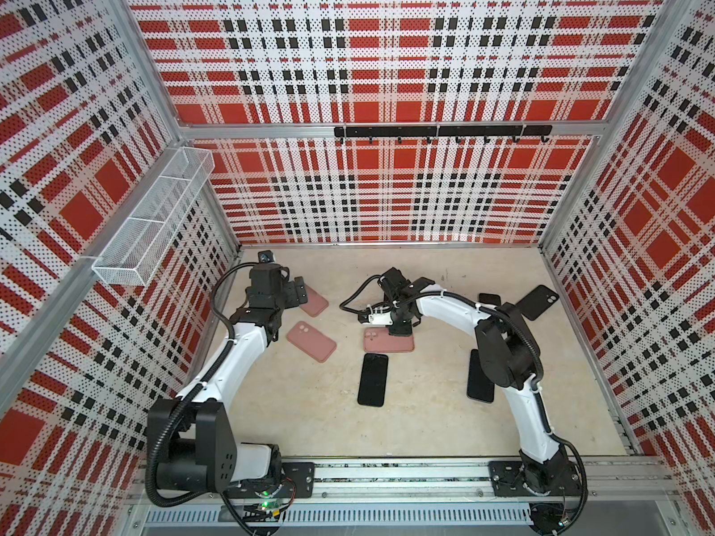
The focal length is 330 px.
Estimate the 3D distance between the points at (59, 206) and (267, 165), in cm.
53.7
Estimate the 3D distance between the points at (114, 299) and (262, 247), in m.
0.610
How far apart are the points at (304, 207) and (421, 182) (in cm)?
41.7
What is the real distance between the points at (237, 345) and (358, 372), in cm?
44.8
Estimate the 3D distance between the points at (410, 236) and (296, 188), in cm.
45.9
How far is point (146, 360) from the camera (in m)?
0.804
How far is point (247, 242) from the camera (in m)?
1.272
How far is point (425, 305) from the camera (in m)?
0.706
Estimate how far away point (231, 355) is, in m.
0.517
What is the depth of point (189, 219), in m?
0.998
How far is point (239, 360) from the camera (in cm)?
51.7
